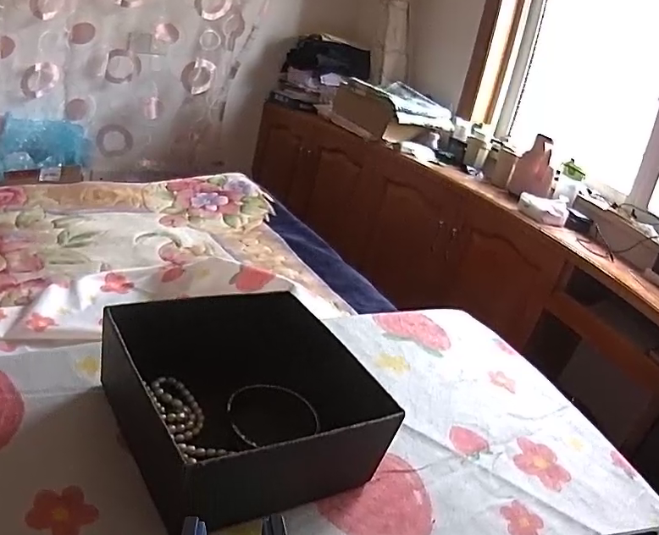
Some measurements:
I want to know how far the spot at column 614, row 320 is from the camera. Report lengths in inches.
roughly 50 in
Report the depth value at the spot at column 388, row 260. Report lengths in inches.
roughly 72 in
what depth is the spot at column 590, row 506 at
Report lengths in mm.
roughly 334 mm
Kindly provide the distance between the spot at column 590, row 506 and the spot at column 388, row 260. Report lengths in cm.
roughly 150 cm
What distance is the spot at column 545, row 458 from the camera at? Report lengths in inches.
roughly 15 in
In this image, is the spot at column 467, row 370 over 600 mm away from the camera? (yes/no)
no
